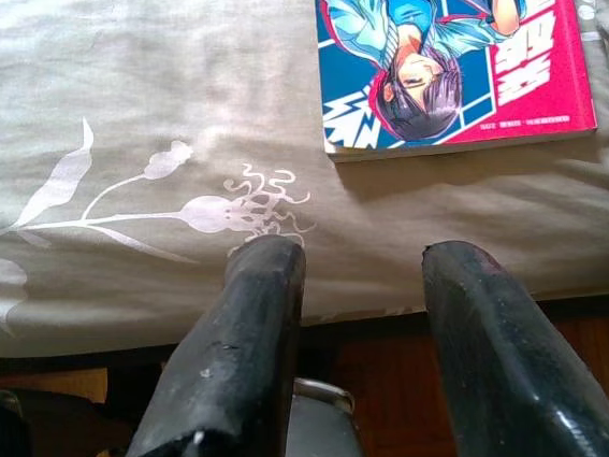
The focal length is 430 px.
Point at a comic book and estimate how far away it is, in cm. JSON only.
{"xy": [451, 55], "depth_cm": 24.4}
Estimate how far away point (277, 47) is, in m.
0.257
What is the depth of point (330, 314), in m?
0.299
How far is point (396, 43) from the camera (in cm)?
24.6
